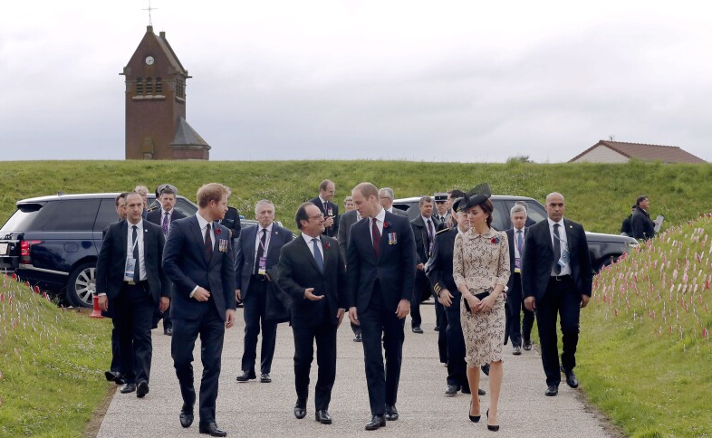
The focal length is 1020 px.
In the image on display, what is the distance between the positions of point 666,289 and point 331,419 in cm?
649

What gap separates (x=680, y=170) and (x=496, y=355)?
3488 centimetres

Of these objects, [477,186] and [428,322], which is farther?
[428,322]

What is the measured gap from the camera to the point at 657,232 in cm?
2386

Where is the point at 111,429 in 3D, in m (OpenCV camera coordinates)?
(-1.91, 1.65, 7.94)

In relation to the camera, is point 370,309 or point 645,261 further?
point 645,261

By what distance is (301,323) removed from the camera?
832 centimetres

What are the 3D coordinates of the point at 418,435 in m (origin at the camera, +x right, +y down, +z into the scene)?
(0.47, 1.65, 7.75)

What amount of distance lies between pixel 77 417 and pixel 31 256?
29.6 feet

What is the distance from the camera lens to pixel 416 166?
42402 millimetres

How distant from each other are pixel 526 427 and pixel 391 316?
1381 millimetres

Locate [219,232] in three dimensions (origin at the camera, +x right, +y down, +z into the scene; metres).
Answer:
(-1.09, 0.10, 8.11)

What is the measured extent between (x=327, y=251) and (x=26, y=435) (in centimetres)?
272

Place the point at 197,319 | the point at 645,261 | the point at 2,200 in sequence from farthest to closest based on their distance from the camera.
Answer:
the point at 2,200 > the point at 645,261 > the point at 197,319

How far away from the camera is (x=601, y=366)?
10905mm

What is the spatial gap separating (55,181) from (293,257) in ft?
111

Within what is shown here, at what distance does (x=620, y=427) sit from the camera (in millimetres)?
8079

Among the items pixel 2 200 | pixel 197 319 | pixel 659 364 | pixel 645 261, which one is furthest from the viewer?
pixel 2 200

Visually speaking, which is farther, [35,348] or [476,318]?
[35,348]

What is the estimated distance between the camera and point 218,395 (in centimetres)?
957

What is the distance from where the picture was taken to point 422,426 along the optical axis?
26.6 feet

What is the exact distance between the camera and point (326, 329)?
830cm

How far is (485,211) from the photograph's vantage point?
8.17 metres
